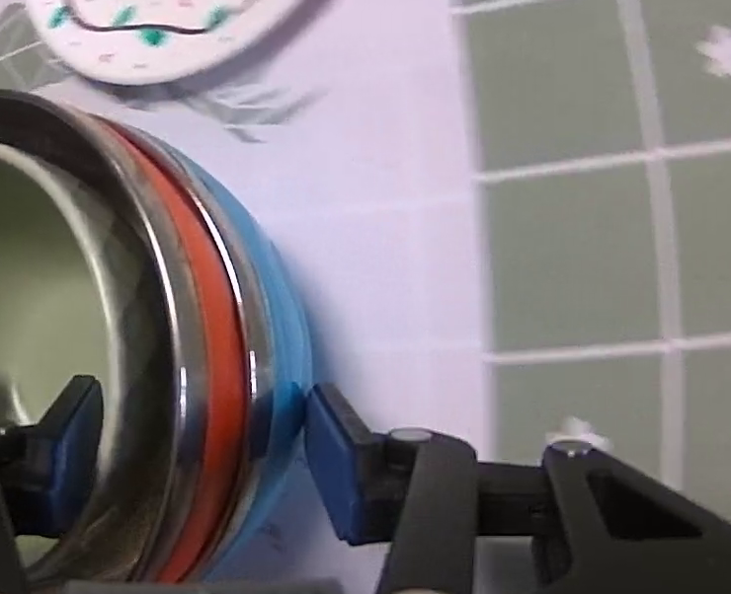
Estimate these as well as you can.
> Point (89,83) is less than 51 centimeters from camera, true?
Yes.
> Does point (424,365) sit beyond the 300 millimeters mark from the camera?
No.
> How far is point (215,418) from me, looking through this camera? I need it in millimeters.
124 millimeters.
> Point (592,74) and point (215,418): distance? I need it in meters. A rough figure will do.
0.13 meters.
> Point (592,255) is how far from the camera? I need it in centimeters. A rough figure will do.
19 centimeters.
